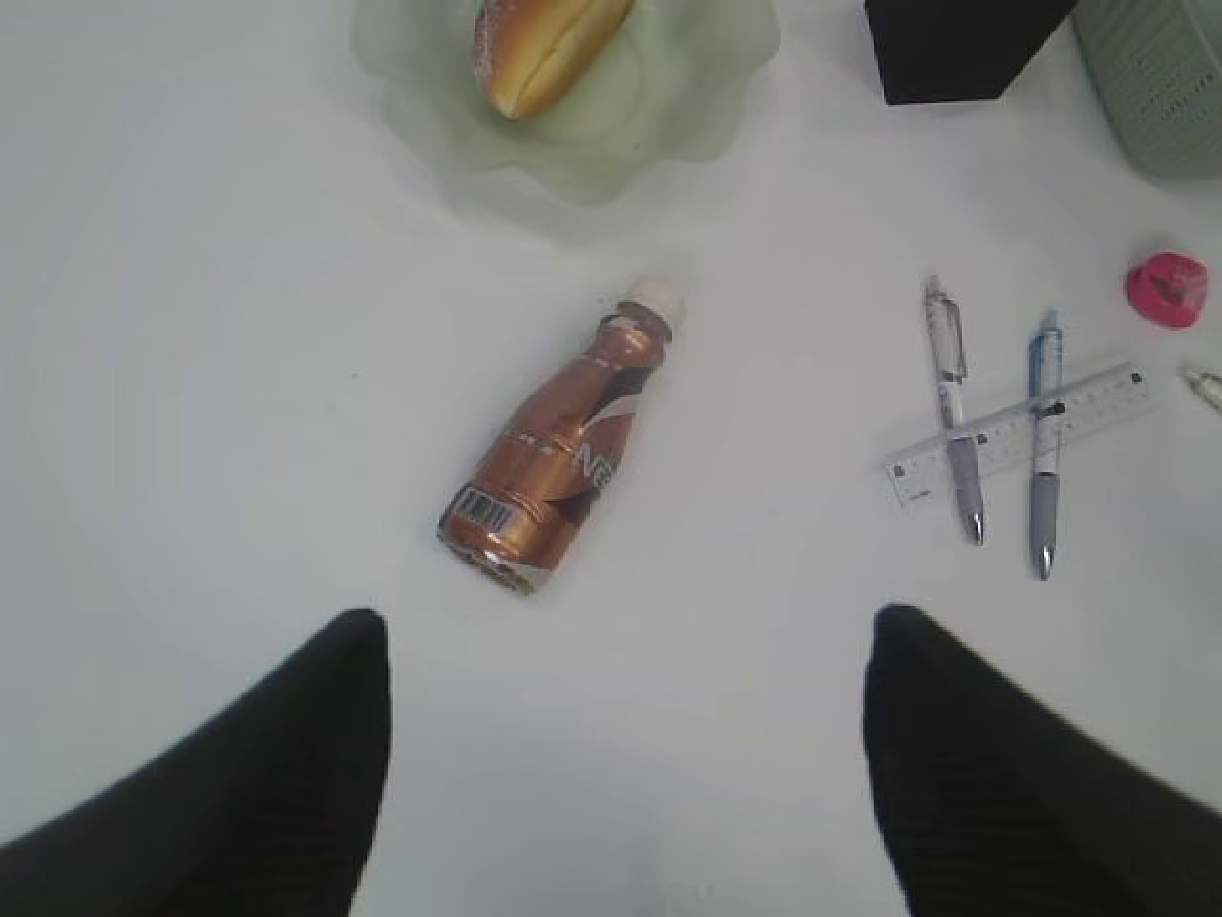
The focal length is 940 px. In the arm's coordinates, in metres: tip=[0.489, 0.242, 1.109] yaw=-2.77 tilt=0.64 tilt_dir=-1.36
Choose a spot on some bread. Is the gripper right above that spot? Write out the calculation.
Bread: at (537, 46)
Going straight down, the gripper lands at: (532, 679)
Gap right in the image ≈ -0.011 m
Gap up in the image ≈ 0.309 m
Image right, in the arm's axes = (cos(yaw), sin(yaw)) = (cos(-2.77), sin(-2.77)) = (-0.932, -0.363)
Image up, in the arm's axes = (-sin(yaw), cos(yaw)) = (0.363, -0.932)
Move = gap right × image right + gap up × image up = -0.011 × (-0.932, -0.363) + 0.309 × (0.363, -0.932) = (0.122, -0.284) m
Goal = tip + move = (0.489, 0.242) + (0.122, -0.284) = (0.611, -0.042) m
Distance to move = √(0.122² + (-0.284)²) = 0.309 m
Lined up (within 0.02 m)? 0.309 ≥ 0.02, so no
